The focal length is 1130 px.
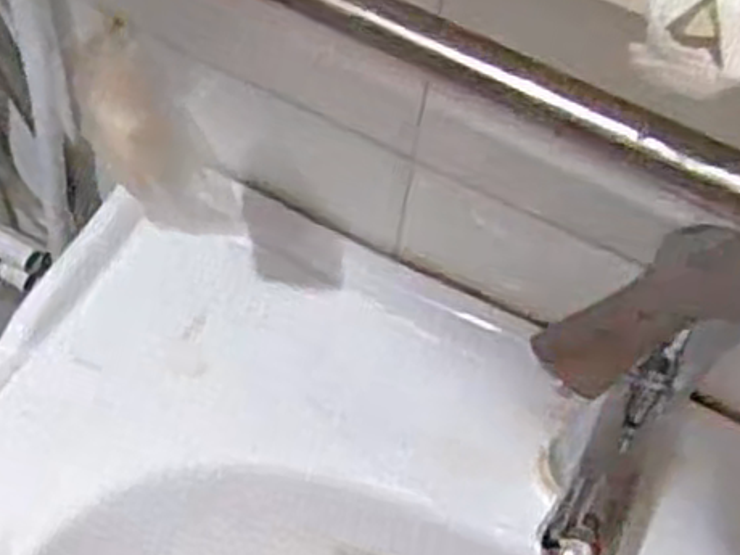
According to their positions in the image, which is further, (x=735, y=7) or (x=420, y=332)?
(x=420, y=332)

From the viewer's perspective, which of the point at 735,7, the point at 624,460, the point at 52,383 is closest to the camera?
the point at 735,7

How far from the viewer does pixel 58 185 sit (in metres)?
0.748

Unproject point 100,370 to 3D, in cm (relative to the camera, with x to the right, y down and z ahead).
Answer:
(-14.5, 5.0, 60.0)

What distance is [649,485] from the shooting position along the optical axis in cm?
58.8

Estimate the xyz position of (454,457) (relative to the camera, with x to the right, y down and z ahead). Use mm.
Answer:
(47, 100, 632)

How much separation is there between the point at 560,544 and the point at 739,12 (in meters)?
0.255

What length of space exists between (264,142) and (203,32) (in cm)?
6.8

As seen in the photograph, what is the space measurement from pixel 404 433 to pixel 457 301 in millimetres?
79

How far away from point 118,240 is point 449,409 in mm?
209

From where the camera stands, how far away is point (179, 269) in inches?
24.73

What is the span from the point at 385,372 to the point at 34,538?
205 mm

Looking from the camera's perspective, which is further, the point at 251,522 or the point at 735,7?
the point at 251,522

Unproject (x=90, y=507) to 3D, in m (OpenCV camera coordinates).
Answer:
(-0.143, 0.118, 0.571)

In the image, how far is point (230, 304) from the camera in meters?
0.629

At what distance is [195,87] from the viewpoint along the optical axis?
606 millimetres

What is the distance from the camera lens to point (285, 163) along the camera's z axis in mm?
620

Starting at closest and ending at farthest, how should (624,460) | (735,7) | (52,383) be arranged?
(735,7) → (624,460) → (52,383)

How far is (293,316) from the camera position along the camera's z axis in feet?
2.077

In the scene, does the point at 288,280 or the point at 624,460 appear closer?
the point at 624,460

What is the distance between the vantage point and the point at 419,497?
0.631 meters

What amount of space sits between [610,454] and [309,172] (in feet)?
0.789

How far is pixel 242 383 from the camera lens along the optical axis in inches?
24.28
